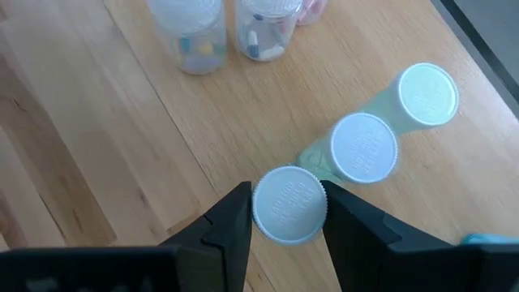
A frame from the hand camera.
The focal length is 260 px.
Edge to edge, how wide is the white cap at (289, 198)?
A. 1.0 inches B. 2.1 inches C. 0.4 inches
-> A.
